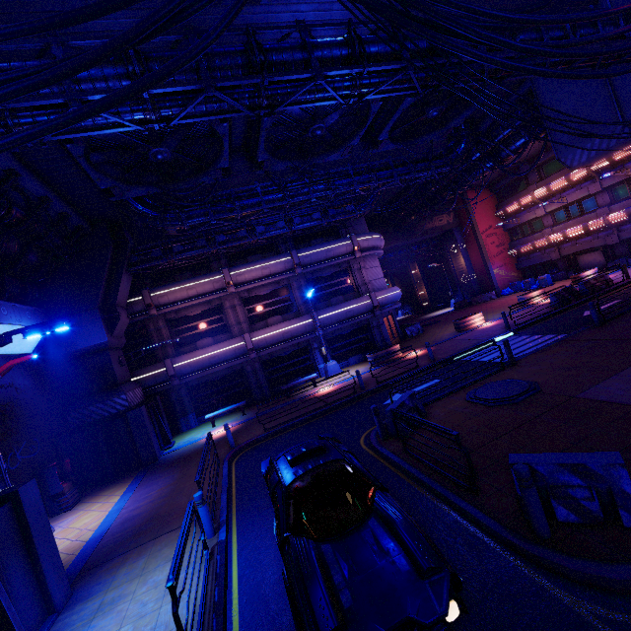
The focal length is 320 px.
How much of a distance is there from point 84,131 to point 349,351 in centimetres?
2026

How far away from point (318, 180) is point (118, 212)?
10.5m

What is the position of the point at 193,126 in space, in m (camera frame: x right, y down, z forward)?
(-4.13, -6.41, 10.71)

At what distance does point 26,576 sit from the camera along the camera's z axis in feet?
20.8

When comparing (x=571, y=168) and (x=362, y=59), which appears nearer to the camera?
(x=362, y=59)

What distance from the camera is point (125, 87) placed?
10.4 ft

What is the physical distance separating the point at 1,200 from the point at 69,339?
25.2 ft

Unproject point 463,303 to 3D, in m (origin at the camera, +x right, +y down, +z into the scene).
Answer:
(17.11, -1.42, 36.38)

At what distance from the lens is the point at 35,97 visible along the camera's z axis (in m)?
5.70

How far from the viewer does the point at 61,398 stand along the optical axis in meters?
16.4

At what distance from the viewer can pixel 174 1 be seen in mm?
3240

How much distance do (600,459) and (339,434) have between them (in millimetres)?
8247

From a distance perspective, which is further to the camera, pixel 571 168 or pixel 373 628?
pixel 571 168

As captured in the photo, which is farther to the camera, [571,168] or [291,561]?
[571,168]

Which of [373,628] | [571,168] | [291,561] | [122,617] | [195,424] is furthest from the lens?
[195,424]

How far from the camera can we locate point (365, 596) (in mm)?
3812

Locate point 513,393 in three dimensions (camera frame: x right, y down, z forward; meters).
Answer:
(6.07, 2.41, 9.69)

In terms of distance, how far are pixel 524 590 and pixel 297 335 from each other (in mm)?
18763

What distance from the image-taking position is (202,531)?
709 centimetres

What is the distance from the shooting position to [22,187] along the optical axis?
1159 cm

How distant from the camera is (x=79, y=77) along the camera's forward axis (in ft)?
20.0

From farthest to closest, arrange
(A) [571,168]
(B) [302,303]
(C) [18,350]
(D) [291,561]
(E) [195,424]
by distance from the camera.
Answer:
(B) [302,303], (E) [195,424], (A) [571,168], (C) [18,350], (D) [291,561]

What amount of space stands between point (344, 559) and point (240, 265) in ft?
63.8
